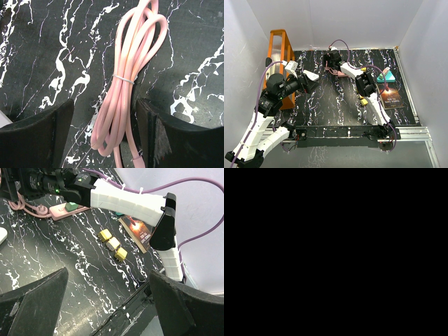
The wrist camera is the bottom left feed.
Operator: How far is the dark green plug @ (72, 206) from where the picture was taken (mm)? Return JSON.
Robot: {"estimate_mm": 499}
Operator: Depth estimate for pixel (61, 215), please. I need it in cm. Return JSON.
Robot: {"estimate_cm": 49.7}
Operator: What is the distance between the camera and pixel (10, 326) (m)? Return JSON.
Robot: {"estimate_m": 0.065}
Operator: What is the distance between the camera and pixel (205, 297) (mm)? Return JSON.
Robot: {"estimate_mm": 69}
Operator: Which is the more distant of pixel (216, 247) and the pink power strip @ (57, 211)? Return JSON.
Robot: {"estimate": "pixel (216, 247)"}
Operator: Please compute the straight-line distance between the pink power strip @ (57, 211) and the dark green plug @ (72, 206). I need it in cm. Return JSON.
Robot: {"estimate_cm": 5.6}
